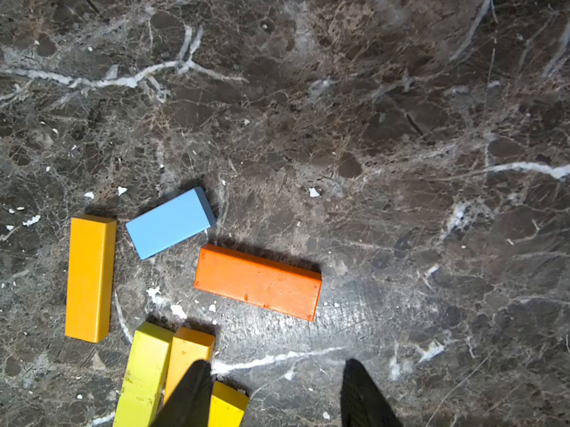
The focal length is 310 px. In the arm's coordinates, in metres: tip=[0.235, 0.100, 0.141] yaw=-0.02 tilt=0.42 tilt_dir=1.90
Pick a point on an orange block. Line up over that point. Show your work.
Orange block: at (275, 286)
Spot straight below the gripper: (302, 255)
Gap right in the picture ≈ -0.018 m
Gap up in the picture ≈ -0.017 m
Picture right, in the arm's axes = (cos(yaw), sin(yaw)) = (cos(-0.02), sin(-0.02)) = (1.000, -0.020)
Picture up, in the arm's axes = (-sin(yaw), cos(yaw)) = (0.020, 1.000)
Move = gap right × picture right + gap up × picture up = -0.018 × (1.000, -0.020) + (-0.017) × (0.020, 1.000) = (-0.018, -0.017) m
New position = tip + move = (0.235, 0.100) + (-0.018, -0.017) = (0.217, 0.083) m
Distance to move = √((-0.018)² + (-0.017)²) = 0.025 m
Lined up to begin with (within 0.02 m)? 0.025 ≥ 0.02, so no
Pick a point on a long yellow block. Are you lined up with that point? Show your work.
Long yellow block: at (91, 253)
Spot straight below the gripper: (302, 255)
Gap right in the picture ≈ -0.157 m
Gap up in the picture ≈ -0.001 m
Picture right, in the arm's axes = (cos(yaw), sin(yaw)) = (cos(-0.02), sin(-0.02)) = (1.000, -0.020)
Picture up, in the arm's axes = (-sin(yaw), cos(yaw)) = (0.020, 1.000)
Move = gap right × picture right + gap up × picture up = -0.157 × (1.000, -0.020) + (-0.001) × (0.020, 1.000) = (-0.157, 0.002) m
New position = tip + move = (0.235, 0.100) + (-0.157, 0.002) = (0.078, 0.102) m
Distance to move = √((-0.157)² + 0.002²) = 0.157 m
Lined up (within 0.02 m)? 0.157 ≥ 0.02, so no
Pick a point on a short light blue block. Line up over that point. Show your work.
Short light blue block: at (183, 217)
Spot straight below the gripper: (302, 255)
Gap right in the picture ≈ -0.084 m
Gap up in the picture ≈ 0.026 m
Picture right, in the arm's axes = (cos(yaw), sin(yaw)) = (cos(-0.02), sin(-0.02)) = (1.000, -0.020)
Picture up, in the arm's axes = (-sin(yaw), cos(yaw)) = (0.020, 1.000)
Move = gap right × picture right + gap up × picture up = -0.084 × (1.000, -0.020) + 0.026 × (0.020, 1.000) = (-0.083, 0.028) m
New position = tip + move = (0.235, 0.100) + (-0.083, 0.028) = (0.152, 0.128) m
Distance to move = √((-0.083)² + 0.028²) = 0.088 m
Lined up to begin with (within 0.02 m)? 0.088 ≥ 0.02, so no
